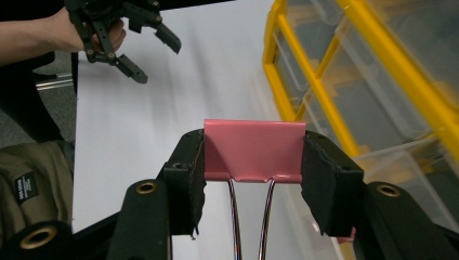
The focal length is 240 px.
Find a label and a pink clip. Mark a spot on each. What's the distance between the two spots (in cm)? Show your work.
Label: at (24, 182), depth ≈ 37.0 cm
Pink clip: at (253, 148), depth ≈ 9.7 cm
Difference in the image plane ≈ 34.3 cm
Depth difference = 37.0 − 9.7 = 27.3 cm
Total distance = √(difference in the image plane² + depth difference²) = √(34.3² + 27.3²) = 43.8 cm
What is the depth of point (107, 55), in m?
0.279
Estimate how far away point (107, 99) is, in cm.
39.8
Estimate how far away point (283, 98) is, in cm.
38.1
